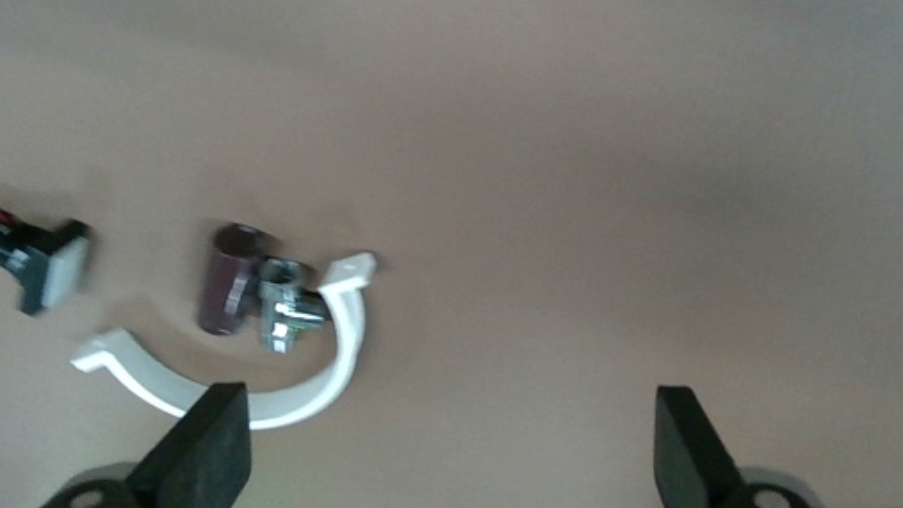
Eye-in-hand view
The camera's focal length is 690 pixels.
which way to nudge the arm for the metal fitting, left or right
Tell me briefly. The metal fitting? left.
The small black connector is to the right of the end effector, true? no
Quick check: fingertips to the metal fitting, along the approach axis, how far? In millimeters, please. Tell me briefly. About 231 mm.
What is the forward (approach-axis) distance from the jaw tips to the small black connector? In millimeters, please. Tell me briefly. Around 217 mm to go.
